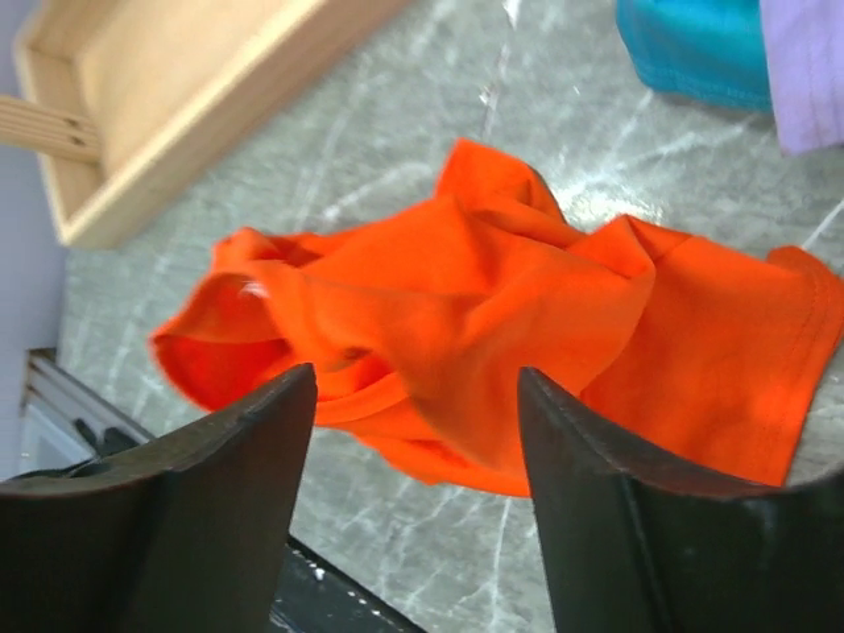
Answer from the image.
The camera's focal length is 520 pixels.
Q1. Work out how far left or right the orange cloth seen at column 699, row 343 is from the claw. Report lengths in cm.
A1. 13.2 cm to the right or so.

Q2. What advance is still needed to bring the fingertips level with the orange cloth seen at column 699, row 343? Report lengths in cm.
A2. 6.6 cm along the approach axis.

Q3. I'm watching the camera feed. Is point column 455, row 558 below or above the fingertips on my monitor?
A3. Point column 455, row 558 appears below the fingertips in the photo.

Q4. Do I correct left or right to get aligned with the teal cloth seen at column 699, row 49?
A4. Right, no doubt.

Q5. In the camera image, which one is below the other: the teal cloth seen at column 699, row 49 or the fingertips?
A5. In the camera image, the fingertips are below the teal cloth seen at column 699, row 49.

